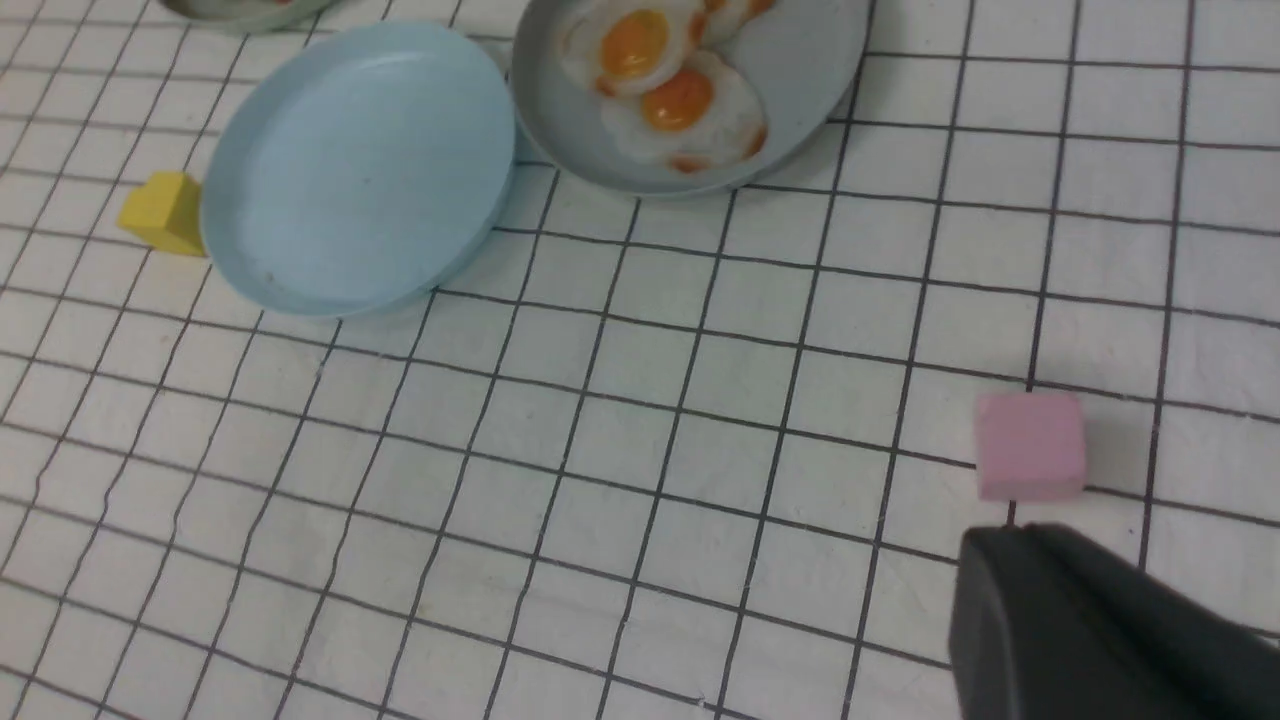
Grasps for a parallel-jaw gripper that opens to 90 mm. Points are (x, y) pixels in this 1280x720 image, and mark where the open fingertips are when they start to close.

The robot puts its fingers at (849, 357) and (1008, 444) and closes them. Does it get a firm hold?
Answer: No

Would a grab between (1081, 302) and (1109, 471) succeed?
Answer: No

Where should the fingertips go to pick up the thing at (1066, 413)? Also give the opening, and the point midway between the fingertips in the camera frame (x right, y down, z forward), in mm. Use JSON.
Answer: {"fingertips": [[946, 455], [1103, 457]], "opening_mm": 58, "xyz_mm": [144, 32, 361]}

